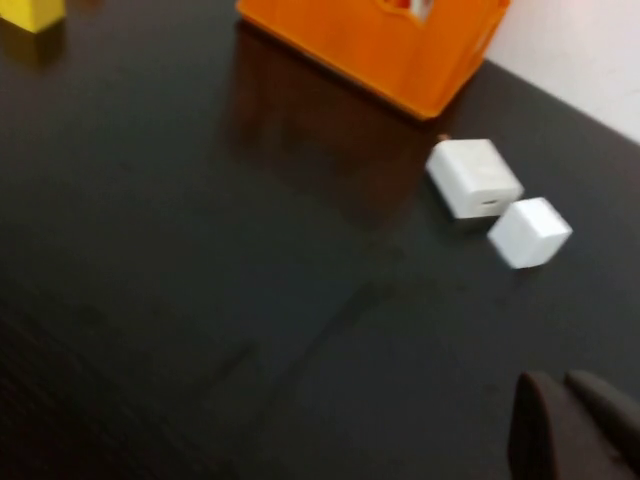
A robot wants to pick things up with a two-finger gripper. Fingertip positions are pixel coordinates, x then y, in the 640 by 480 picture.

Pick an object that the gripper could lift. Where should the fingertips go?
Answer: [[491, 210], [557, 275]]

